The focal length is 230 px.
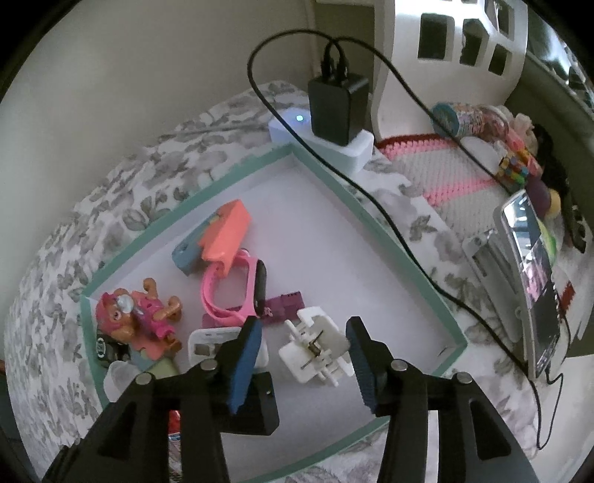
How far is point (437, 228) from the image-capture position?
0.19m

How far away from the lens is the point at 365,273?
0.17m

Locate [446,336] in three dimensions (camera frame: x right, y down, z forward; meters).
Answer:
(0.108, 0.055, 0.138)

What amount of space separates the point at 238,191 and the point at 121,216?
178 millimetres

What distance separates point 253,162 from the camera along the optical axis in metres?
0.20

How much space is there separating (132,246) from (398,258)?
0.24 m

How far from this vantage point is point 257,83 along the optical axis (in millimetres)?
354

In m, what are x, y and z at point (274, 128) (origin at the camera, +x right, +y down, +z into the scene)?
(-0.029, -0.149, 0.224)

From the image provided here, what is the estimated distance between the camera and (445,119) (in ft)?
0.73

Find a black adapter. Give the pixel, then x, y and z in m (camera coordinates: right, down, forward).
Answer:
(338, 108), at (0.031, -0.128, 0.158)

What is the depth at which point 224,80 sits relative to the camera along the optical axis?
0.32 meters

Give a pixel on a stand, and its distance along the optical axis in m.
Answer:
(495, 282), 0.155 m

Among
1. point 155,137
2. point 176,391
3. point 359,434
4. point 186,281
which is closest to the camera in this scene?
point 176,391

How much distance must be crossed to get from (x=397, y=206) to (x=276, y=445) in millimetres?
229

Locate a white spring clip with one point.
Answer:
[316,349]

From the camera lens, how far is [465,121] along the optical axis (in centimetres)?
20.3

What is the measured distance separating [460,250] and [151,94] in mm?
526

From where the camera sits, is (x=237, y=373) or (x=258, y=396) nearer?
(x=237, y=373)

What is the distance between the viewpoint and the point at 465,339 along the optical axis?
0.384ft

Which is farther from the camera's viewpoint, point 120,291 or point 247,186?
point 247,186
